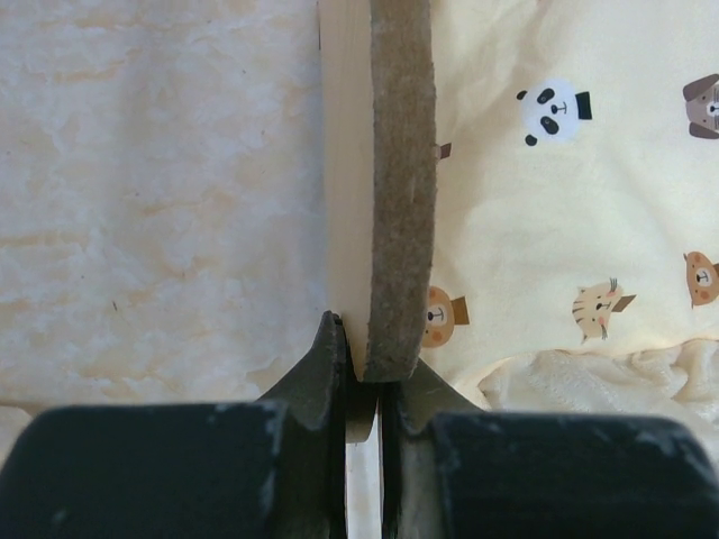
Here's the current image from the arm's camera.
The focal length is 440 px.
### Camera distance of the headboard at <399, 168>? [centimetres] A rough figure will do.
7 cm, roughly.

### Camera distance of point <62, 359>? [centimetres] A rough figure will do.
33 cm, roughly.

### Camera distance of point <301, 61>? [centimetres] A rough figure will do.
40 cm, roughly.

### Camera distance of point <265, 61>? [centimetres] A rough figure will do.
39 cm, roughly.

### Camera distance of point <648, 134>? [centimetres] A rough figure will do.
21 cm, roughly.

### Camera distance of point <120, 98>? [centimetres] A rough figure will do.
37 cm, roughly.

